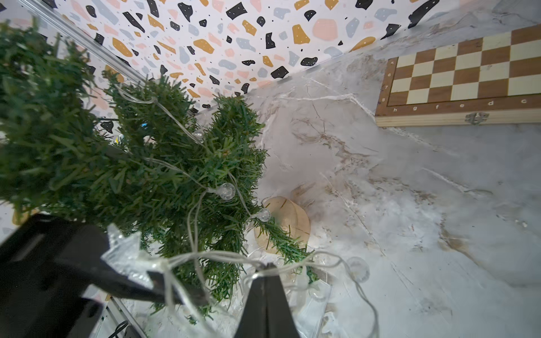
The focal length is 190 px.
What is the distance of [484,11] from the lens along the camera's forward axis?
31.7 centimetres

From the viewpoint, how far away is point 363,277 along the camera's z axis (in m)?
0.272

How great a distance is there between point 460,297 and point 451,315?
2.2 cm

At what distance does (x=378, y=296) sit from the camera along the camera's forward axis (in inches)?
9.99

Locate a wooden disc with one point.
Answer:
(286, 222)

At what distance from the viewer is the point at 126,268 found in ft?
0.323

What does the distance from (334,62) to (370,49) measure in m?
0.083

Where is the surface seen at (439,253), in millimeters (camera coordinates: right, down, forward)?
(216, 100, 236)

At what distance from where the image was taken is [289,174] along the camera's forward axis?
0.422 metres

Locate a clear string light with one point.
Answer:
(227, 191)

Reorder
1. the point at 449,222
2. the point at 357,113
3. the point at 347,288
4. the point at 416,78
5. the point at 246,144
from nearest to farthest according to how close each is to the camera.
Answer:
the point at 246,144 → the point at 449,222 → the point at 347,288 → the point at 416,78 → the point at 357,113

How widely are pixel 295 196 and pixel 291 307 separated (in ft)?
0.587

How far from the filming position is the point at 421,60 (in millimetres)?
315

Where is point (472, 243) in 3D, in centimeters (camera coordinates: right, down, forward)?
(24.3, 8.3, 22.3)

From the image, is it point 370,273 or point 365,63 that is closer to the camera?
point 370,273

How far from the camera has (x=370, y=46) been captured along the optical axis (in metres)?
0.445

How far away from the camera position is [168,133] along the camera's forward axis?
18.3cm

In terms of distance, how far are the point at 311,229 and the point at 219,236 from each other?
19.0cm

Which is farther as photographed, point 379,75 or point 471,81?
point 379,75
